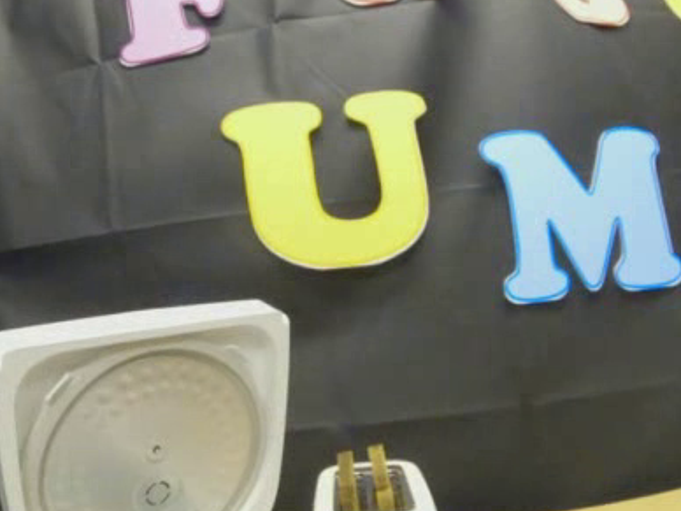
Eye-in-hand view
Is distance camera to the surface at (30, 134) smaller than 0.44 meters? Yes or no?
no
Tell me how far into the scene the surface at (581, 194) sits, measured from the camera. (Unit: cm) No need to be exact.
about 91 centimeters
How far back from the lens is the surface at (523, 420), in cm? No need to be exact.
about 88 centimeters
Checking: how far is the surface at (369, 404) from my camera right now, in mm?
about 901 millimeters
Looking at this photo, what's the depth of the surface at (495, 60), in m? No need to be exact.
about 0.95 meters
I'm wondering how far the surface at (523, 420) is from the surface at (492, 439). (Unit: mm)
about 65 millimeters
